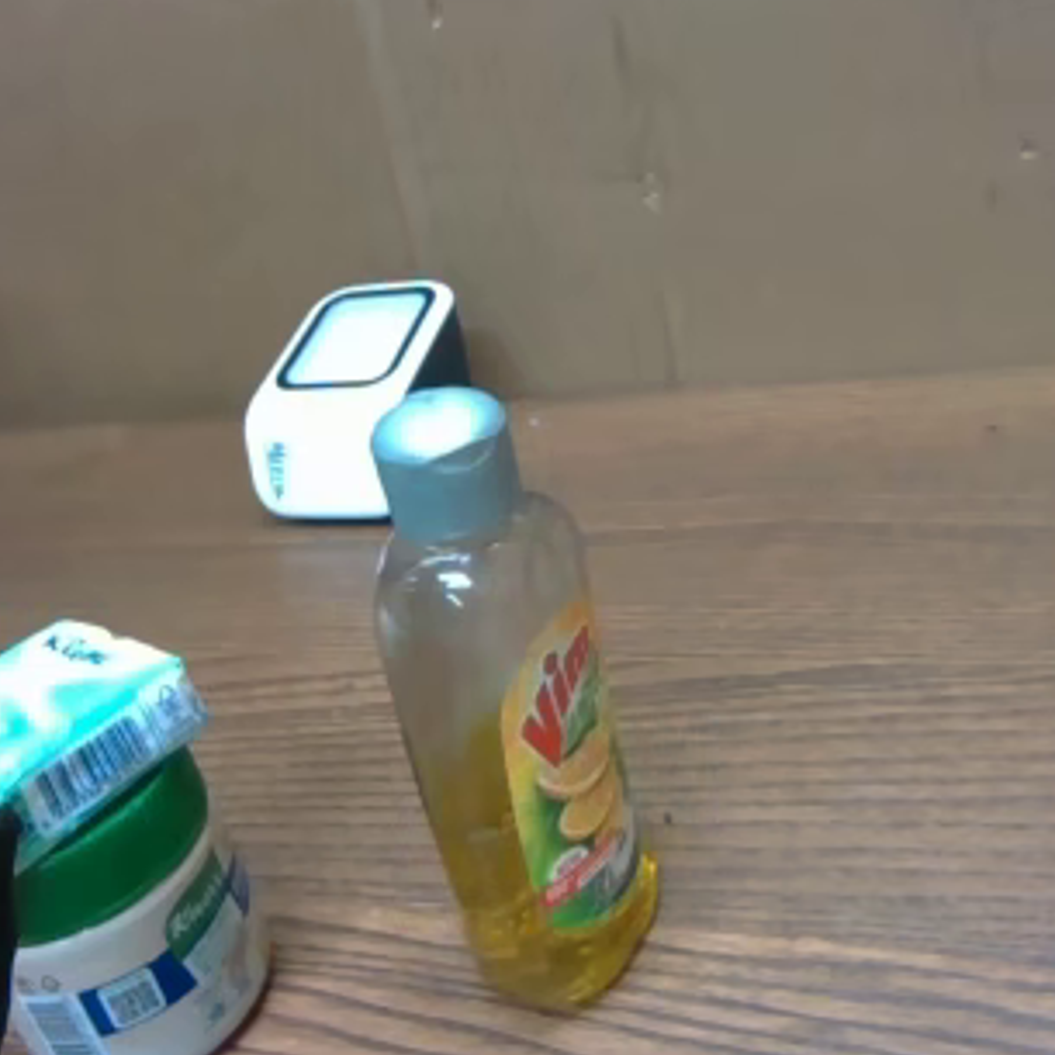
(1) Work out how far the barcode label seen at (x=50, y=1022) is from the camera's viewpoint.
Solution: 27.7cm
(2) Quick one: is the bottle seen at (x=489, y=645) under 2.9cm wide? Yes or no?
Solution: no
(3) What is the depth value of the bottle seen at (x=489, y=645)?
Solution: 25.4cm
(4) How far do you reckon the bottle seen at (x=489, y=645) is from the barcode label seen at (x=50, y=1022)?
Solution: 15.1cm
